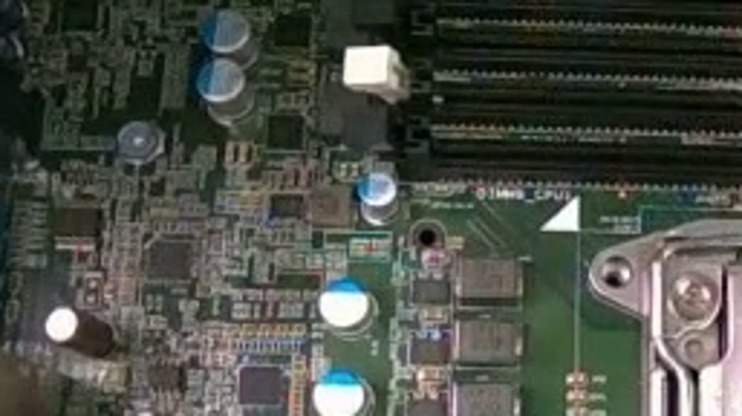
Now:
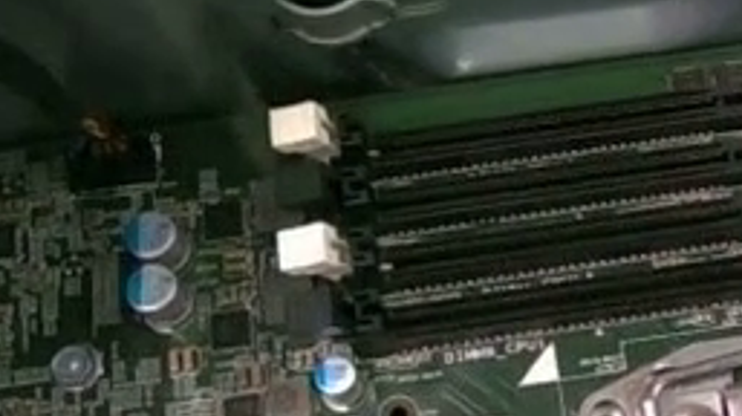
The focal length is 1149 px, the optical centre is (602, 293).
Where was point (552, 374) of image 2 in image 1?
[573, 224]
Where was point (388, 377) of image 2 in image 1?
[423, 200]
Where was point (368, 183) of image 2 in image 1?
[434, 19]
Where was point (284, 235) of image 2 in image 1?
[352, 52]
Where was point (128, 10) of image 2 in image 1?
out of view
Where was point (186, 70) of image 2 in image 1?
out of view
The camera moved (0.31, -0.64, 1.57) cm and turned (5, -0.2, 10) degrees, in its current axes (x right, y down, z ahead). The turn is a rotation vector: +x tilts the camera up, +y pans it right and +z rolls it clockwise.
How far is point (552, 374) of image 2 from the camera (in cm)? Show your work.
In image 1: (573, 224)
Lens distortion: small
Corrected for the turn = (573, 224) rotated by (-5, 0.2, -10) degrees = (574, 330)
Disparity in y = 330 - 374 = -44 px
Pixels from centre = 330 - 293 = 37 px
Depth = (focal length × move down - pixels from centre × move ahead) / disparity = (1149 × (-0.64) - 37 × 1.57) / (-44) = (-735.36 - 58.09) / (-44) = -793.45 / (-44) = 18.0 cm
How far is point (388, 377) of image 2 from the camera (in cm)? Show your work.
In image 1: (423, 200)
Lens distortion: small
Corrected for the turn = (423, 200) rotated by (-5, 0.2, -10) degrees = (423, 332)
Disparity in y = 332 - 377 = -45 px
Pixels from centre = 332 - 293 = 39 px
Depth = (focal length × move down - pixels from centre × move ahead) / disparity = (1149 × (-0.64) - 39 × 1.57) / (-45) = (-735.36 - 61.23) / (-45) = -796.59 / (-45) = 17.7 cm
